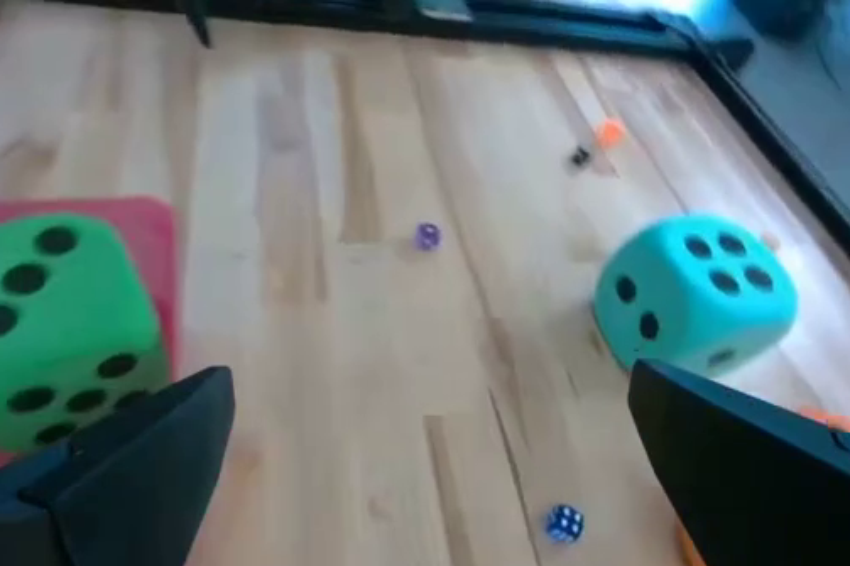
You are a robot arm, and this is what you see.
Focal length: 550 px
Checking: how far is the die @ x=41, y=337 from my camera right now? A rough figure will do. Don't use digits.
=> Twenty-one centimetres
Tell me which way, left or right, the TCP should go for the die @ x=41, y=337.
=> Left
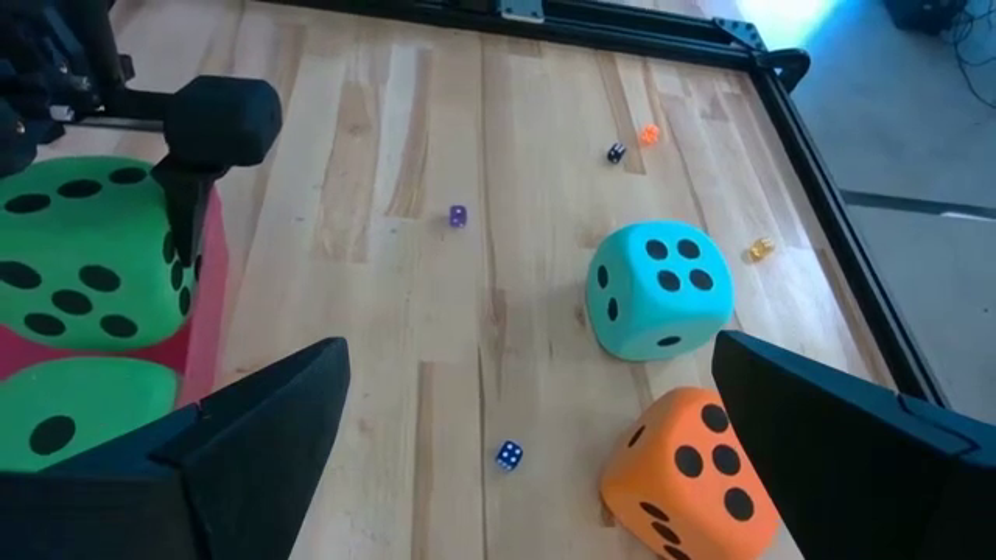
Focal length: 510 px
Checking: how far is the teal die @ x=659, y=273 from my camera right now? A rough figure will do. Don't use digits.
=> Thirty-four centimetres
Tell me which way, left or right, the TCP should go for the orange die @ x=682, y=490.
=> Right
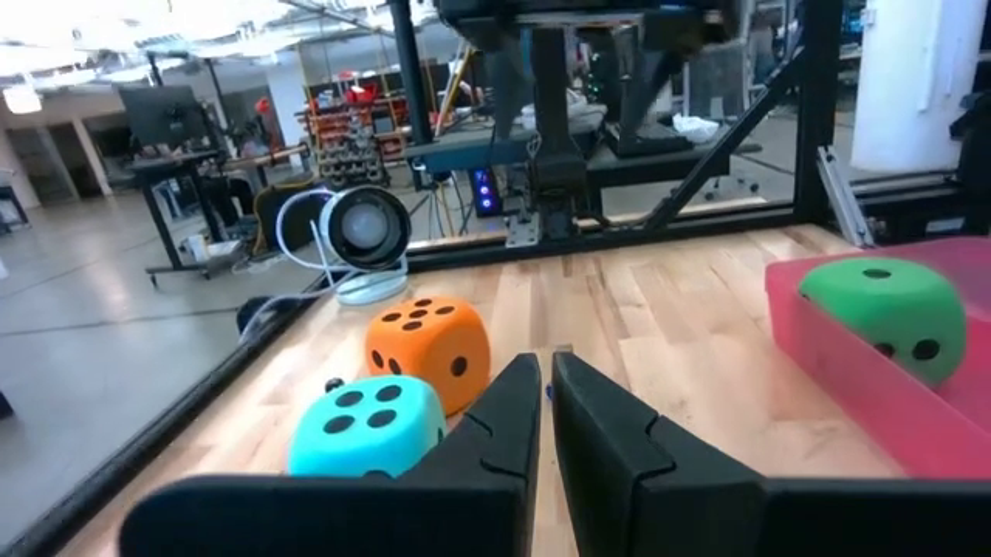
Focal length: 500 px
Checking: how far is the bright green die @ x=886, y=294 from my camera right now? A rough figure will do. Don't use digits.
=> Thirty-three centimetres
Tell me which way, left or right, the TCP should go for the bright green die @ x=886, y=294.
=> Right
